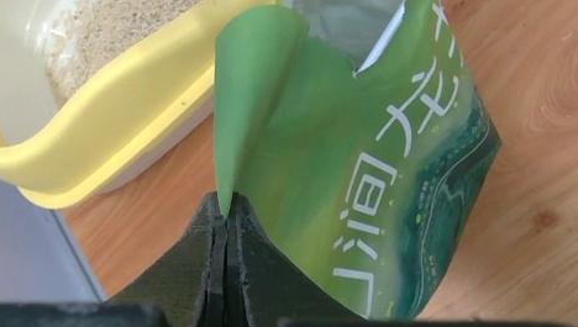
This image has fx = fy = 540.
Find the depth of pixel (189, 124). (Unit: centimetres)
About 45.4 centimetres.
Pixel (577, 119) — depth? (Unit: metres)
I'd estimate 0.378 metres.
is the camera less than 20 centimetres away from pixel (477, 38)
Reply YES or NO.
NO
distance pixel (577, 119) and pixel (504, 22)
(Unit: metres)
roughly 0.084 metres
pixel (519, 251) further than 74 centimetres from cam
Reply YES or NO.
NO
